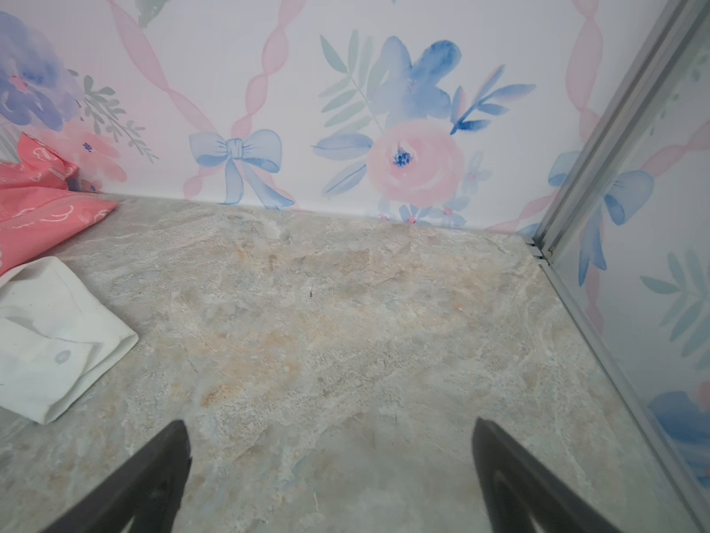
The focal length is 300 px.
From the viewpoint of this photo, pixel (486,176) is 46.5 cm away.
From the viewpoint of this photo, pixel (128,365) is 26.4 cm away.
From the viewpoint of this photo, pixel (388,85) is 39.1 cm away.
